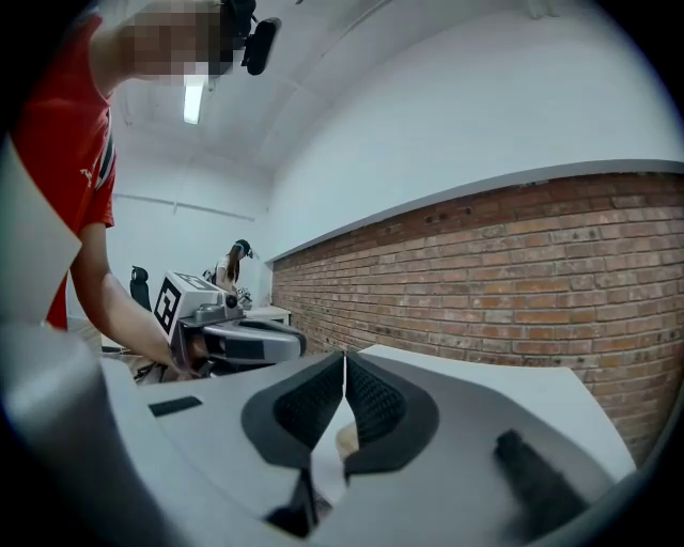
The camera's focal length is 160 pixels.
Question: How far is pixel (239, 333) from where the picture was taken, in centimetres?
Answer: Its depth is about 13.8 centimetres.

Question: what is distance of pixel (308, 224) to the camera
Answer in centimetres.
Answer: It's roughly 143.1 centimetres from the lens.

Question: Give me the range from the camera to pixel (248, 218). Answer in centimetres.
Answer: Close to 239.4 centimetres.

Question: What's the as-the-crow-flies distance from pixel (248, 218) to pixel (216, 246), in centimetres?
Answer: Around 69.4 centimetres, point to point.

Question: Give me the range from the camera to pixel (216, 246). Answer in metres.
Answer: 2.062 metres from the camera.

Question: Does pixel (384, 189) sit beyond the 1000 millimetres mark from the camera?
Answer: Nope.

